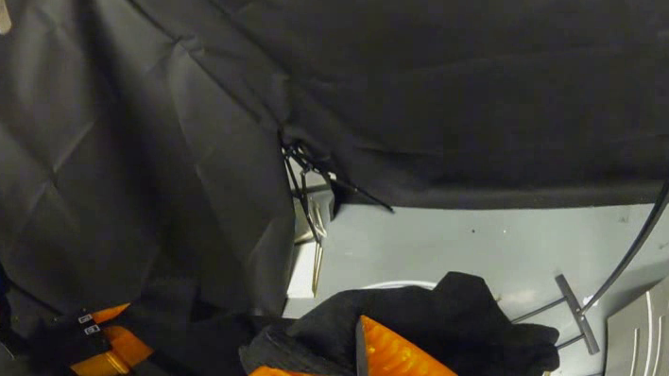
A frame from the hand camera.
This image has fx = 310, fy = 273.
Identify the one closer to the camera: the grey floor seen at (451, 243) or the spot at (432, 25). Reply in plain English.

The spot at (432, 25), I think.

The grey floor seen at (451, 243) and the spot at (463, 93): distance? A rough figure will do. Reply in plain English.

About 25 inches, straight-line.

The spot at (407, 44) from the spot at (529, 80), distance? A rough figure will do. Reply in plain English.

Approximately 13 inches.

Not the pixel distance, the real one: how far is the spot at (568, 75) from the spot at (356, 28)? A rough figure will do. Reply in plain English.

That's roughly 22 inches.

